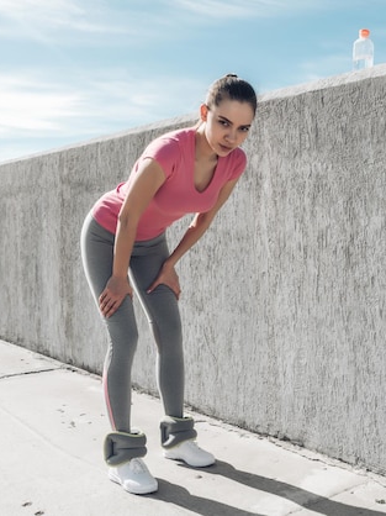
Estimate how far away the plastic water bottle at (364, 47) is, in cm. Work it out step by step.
Endpoints: (363, 28), (363, 69)
Actual size ≈ 31.6 cm
Size in the image = 69 - 28 = 41 px
Focal length ≈ 710 px
Distance = focal length * actual size / size in the image = 710 * 31.6 / 41 = 547.2 cm
